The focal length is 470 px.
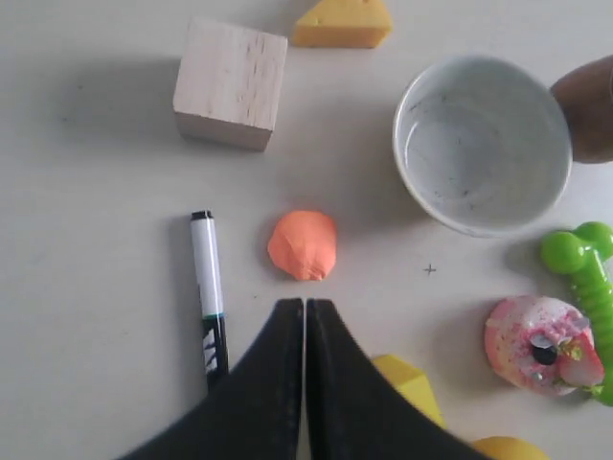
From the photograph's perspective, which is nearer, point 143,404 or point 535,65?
point 143,404

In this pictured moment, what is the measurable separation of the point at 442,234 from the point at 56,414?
0.29 metres

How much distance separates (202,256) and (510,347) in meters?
0.22

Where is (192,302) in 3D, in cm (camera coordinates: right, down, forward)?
(-7.7, 6.4, 32.1)

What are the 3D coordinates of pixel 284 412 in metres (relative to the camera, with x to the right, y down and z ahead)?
(-0.003, 0.030, 0.070)

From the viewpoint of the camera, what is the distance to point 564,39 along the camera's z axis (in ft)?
1.32

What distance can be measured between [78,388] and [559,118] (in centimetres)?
36.6

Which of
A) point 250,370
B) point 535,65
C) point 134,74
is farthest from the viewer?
point 535,65

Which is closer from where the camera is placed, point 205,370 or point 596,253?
point 205,370

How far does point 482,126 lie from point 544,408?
219 mm

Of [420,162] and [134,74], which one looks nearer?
[134,74]

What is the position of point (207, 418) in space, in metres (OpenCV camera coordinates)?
(-0.014, 0.029, 0.067)

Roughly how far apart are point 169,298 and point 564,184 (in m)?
0.28

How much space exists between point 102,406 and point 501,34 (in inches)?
15.98

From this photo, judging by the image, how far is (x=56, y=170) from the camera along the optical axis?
0.32 metres

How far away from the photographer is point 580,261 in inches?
13.81

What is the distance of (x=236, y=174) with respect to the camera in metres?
0.34

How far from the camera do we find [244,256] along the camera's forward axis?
33.1 cm

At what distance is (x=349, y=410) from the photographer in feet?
0.23

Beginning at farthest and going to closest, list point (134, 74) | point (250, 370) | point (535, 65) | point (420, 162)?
point (535, 65), point (420, 162), point (134, 74), point (250, 370)

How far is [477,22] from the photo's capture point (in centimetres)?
38.9

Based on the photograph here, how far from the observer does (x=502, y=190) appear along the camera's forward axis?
351 mm

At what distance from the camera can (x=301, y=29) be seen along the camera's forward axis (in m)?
0.33
